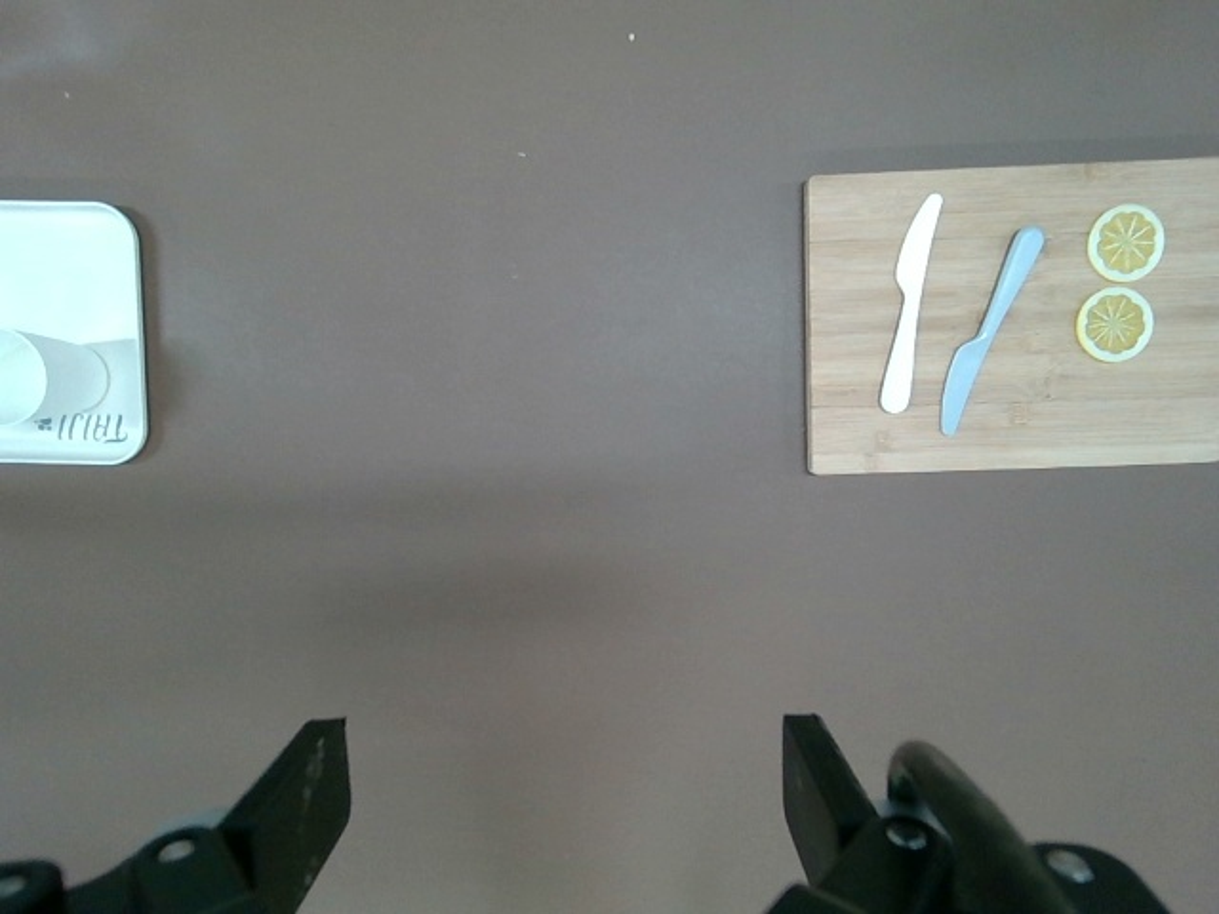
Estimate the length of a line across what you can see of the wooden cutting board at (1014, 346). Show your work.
Physical size ≈ 23.7 cm
Edge pixels: (1009, 168), (1018, 467)
Apparent size = sqrt((1018 - 1009)^2 + (467 - 168)^2) = 299 px
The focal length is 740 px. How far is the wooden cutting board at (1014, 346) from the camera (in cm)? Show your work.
Distance from the camera = focal length * physical size / apparent size = 740 * 23.7 / 299 = 58.7 cm
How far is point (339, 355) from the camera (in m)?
0.621
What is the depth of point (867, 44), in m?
0.575
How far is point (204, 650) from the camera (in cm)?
65.5
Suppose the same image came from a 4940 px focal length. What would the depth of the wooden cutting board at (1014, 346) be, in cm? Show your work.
Distance from the camera = focal length * physical size / apparent size = 4940 * 23.7 / 299 = 391.6 cm
